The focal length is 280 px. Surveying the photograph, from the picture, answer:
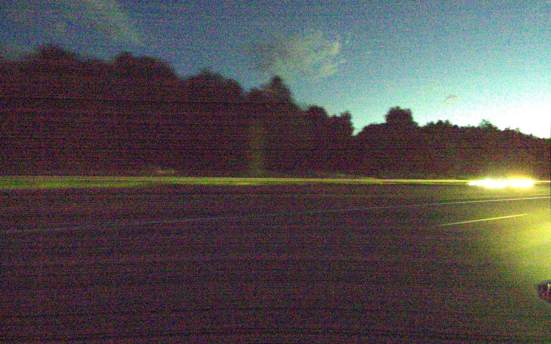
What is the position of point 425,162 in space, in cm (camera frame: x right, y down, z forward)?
(3744, -284, 7172)

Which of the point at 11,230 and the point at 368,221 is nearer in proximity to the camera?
the point at 11,230

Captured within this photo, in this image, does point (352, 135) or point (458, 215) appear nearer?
point (458, 215)

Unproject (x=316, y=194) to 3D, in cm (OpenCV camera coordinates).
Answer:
(169, 87, 1241)

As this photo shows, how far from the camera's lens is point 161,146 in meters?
53.0

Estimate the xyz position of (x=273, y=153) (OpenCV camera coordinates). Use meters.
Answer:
(-0.77, -4.22, 59.23)

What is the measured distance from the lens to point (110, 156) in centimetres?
5291

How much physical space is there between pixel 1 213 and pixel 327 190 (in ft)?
35.3

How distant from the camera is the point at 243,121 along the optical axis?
53.3m

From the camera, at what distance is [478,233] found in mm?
7325

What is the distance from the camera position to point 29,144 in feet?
141

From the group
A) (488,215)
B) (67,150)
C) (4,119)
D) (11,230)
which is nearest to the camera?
(11,230)

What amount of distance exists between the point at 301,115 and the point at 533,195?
4471 centimetres

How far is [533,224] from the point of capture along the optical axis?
8.85 metres

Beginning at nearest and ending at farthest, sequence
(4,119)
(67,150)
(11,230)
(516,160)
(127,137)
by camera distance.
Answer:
(11,230) < (4,119) < (67,150) < (127,137) < (516,160)

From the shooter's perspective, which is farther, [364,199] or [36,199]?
[364,199]

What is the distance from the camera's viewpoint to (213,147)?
5569 cm

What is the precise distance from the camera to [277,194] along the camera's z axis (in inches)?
448

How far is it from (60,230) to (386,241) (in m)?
7.56

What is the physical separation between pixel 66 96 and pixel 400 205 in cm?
4733

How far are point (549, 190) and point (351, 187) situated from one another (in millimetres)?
24091

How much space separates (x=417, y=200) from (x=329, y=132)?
190 ft

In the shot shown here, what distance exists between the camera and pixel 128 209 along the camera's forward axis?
338 inches
